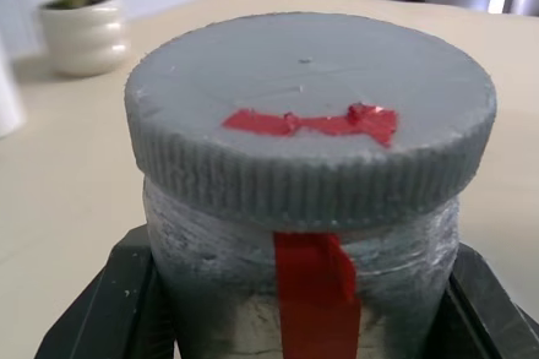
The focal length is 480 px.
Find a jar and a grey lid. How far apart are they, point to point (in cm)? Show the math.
Jar: pixel (233, 194), depth ≈ 5.4 cm
Grey lid: pixel (310, 65), depth ≈ 6.7 cm
Offset across the image ≈ 2.1 cm
Depth offset = 6.7 - 5.4 = 1.3 cm
Straight-line distance = √(offset across the image² + depth offset²) = √(2.1² + 1.3²) = 2.5 cm
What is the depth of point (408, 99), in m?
0.060
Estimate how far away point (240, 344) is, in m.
0.065
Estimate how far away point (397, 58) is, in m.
0.069
